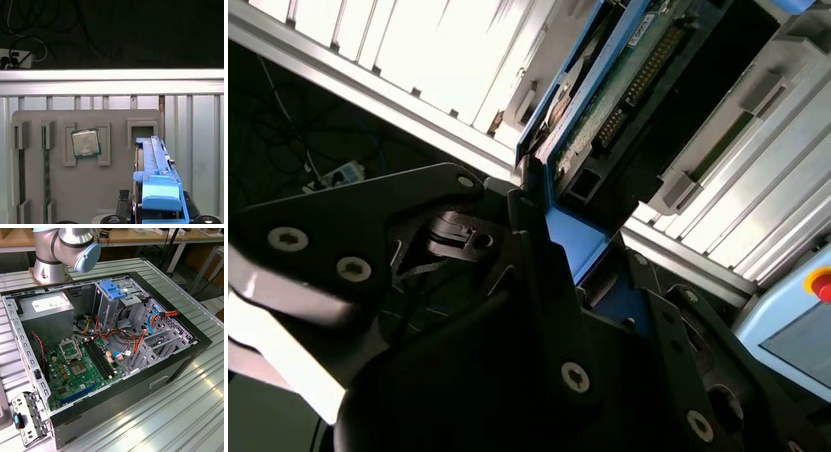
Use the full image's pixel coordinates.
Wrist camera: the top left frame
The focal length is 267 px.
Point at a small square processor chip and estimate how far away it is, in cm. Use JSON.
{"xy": [85, 142], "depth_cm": 35.8}
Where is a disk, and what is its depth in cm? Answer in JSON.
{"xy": [153, 158], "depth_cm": 18.0}
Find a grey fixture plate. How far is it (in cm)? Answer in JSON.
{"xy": [87, 195], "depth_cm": 37.0}
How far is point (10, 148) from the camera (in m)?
0.378
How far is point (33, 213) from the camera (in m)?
0.365
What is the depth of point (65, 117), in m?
0.366
